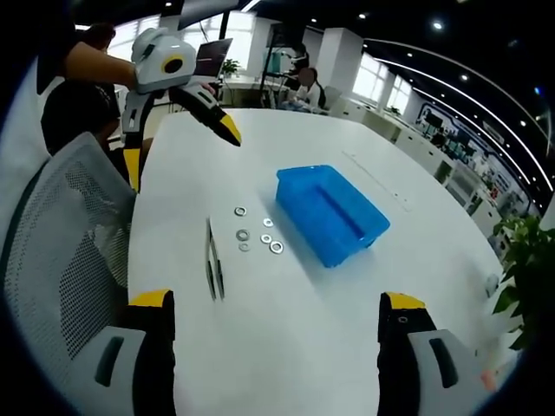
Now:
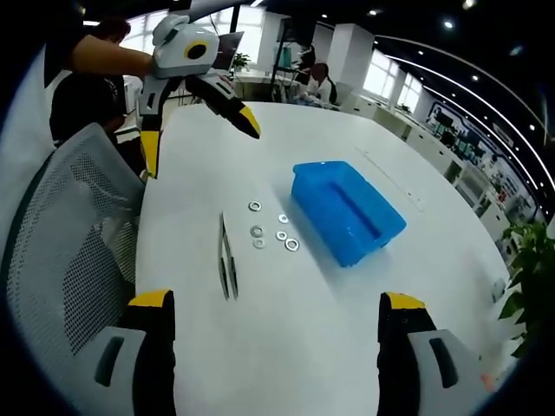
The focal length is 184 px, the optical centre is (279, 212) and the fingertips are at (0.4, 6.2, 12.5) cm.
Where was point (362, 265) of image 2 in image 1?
[346, 265]
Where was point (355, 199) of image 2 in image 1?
[339, 202]
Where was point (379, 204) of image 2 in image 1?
[363, 206]
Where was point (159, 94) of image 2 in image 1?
[140, 110]
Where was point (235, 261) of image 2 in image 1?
[221, 264]
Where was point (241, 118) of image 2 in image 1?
[222, 127]
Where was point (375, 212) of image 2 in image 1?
[360, 214]
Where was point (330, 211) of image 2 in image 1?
[315, 214]
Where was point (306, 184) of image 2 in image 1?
[290, 188]
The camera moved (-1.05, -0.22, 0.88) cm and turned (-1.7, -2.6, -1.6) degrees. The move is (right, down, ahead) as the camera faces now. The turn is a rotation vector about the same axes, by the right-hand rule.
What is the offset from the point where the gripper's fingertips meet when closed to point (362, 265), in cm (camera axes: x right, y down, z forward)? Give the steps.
Match in image 1: (346, 265)
Lens distortion: small
Corrected for the turn = (346, 265) rotated by (1.7, 2.6, 1.6) degrees = (354, 262)
Parallax in x = 354 - 362 = -8 px, too small to triangulate
Depth by eye ≈ 23.5 cm
Right of the camera ≈ 11.9 cm
Down from the camera ≈ 7.7 cm
Offset = (right, down, depth) - fingertips = (11.9, 7.7, 23.5) - (0.4, 6.2, 12.5) = (11.5, 1.5, 11.0) cm
Between the fingers? no
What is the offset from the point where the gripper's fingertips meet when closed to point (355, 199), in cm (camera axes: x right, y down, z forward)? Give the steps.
Match in image 1: (339, 202)
Lens distortion: small
Corrected for the turn = (339, 202) rotated by (1.7, 2.6, 1.6) degrees = (349, 198)
Parallax in x = 349 - 355 = -6 px, too small to triangulate
Depth by eye ≈ 31.8 cm
Right of the camera ≈ 14.0 cm
Down from the camera ≈ -2.3 cm
Offset = (right, down, depth) - fingertips = (14.0, -2.3, 31.8) - (0.4, 6.2, 12.5) = (13.6, -8.5, 19.3) cm
Between the fingers? no
